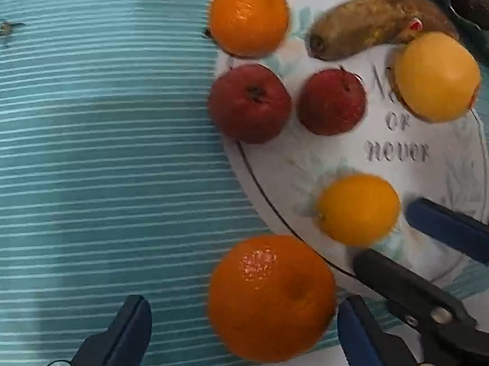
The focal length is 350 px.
(1) Would `dist(the brown banana at (379, 24)) < dist(the big orange at (270, 297))` evaluate to true, with dist measured from the camera?
Solution: no
(2) If the arm must approach the big orange at (270, 297) from the side without crossing over the brown banana at (379, 24) in the image, should it come from the right or left?
Solution: left
(3) Seen from the camera, does reaching the large yellow fruit at (438, 77) from its right put the hand between the big orange at (270, 297) and the large yellow fruit at (438, 77)?
Solution: no
(4) Sliding a ruler held flat across the picture from its top edge downward, which of the large yellow fruit at (438, 77) or the big orange at (270, 297) does the ruler reach first?
Solution: the large yellow fruit
